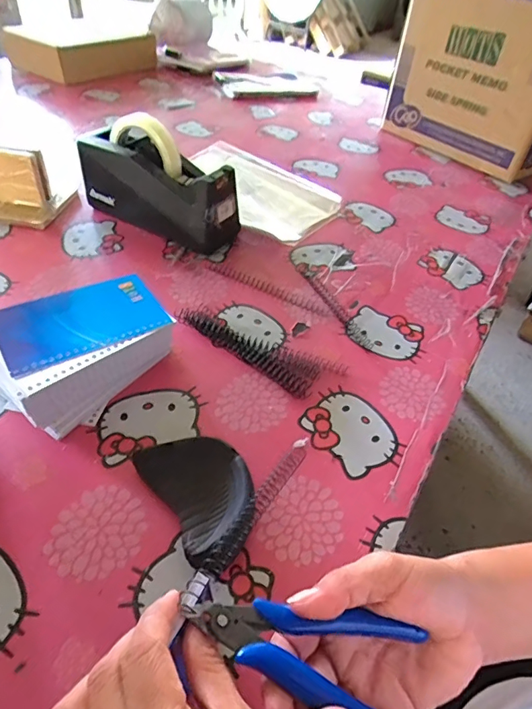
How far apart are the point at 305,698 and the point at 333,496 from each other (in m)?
0.163

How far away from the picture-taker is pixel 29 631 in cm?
27.9

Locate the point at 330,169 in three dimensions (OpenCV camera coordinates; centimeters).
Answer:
(11.2, -31.8, 79.2)

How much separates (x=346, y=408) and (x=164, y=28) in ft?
4.134

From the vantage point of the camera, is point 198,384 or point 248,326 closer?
point 198,384

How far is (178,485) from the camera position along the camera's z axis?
1.113ft

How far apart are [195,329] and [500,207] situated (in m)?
0.567

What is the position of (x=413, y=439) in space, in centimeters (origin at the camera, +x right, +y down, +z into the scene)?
(13.0, 7.5, 40.7)

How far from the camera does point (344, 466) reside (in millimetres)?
380

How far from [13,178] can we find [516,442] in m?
1.528

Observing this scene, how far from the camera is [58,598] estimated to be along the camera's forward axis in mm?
293

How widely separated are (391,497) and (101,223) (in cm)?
49.0

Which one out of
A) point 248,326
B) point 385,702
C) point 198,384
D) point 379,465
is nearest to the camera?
point 385,702

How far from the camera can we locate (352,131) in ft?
3.039

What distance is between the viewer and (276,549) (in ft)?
1.080

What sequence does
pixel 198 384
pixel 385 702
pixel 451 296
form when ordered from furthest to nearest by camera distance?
pixel 451 296, pixel 198 384, pixel 385 702

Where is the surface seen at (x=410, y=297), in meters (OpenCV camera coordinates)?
(0.175, -0.070, 0.559)

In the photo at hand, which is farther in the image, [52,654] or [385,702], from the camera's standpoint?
[52,654]

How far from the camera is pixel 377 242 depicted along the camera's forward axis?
640mm

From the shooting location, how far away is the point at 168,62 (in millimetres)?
1128

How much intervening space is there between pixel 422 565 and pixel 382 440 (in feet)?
0.534

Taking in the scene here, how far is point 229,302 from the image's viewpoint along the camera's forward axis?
20.22 inches

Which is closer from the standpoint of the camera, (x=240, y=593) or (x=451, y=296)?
(x=240, y=593)
